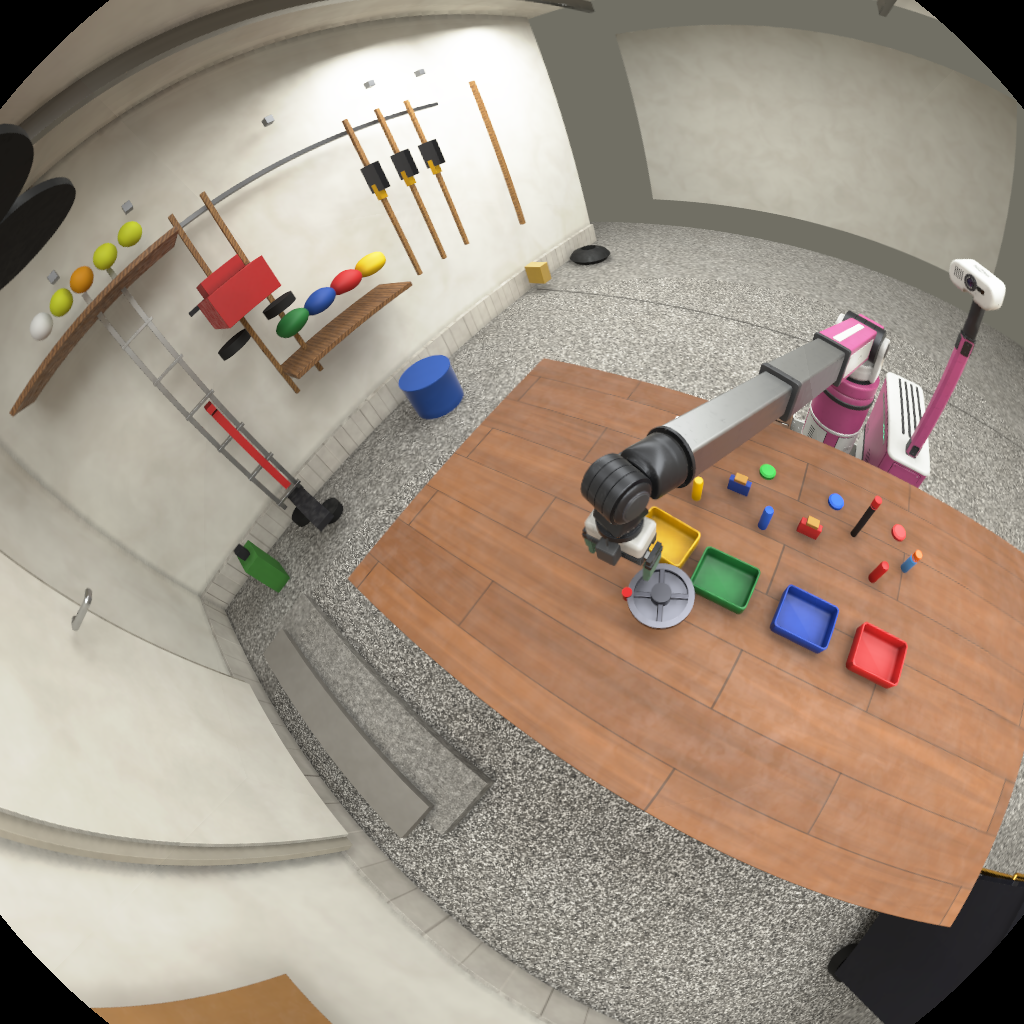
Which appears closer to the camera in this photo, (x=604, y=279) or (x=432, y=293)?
(x=432, y=293)

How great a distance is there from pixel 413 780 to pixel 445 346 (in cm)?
294.1

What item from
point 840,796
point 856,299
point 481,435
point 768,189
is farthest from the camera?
point 768,189

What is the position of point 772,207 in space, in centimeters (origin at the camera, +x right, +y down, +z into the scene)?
(366.1, -427.9, 345.6)

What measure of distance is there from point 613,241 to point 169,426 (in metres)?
4.596

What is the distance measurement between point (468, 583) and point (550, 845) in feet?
3.731

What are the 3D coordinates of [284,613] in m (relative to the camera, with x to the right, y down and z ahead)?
(-1.384, 0.617, 2.059)

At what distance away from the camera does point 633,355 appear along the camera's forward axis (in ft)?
7.880

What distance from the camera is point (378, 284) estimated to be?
2306 millimetres

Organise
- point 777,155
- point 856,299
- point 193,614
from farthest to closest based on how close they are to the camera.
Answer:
point 777,155 → point 856,299 → point 193,614

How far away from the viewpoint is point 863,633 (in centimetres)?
50.6

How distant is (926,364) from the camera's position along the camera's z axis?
161.0 centimetres

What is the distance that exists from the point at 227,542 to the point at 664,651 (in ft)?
8.774

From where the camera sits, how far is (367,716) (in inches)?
58.42

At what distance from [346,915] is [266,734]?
88.8cm

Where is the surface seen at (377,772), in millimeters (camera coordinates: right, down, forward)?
(-544, 1054, 1282)

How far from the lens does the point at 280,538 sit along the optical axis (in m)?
2.444

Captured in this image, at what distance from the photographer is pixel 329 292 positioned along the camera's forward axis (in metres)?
1.786

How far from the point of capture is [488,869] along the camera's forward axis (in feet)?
3.515

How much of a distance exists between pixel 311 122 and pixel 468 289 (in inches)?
74.40

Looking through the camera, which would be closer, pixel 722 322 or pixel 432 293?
pixel 722 322

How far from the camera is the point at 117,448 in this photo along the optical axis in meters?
1.375

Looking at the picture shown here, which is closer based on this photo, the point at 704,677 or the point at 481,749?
the point at 704,677
